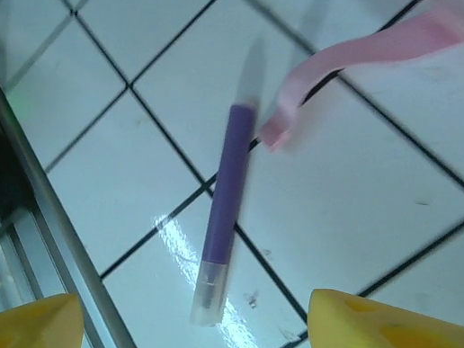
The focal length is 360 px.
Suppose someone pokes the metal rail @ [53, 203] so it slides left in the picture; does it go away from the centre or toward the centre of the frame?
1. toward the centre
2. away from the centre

2

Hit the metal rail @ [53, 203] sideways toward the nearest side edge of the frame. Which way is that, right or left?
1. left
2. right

1

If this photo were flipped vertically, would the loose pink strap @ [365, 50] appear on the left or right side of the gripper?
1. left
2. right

2

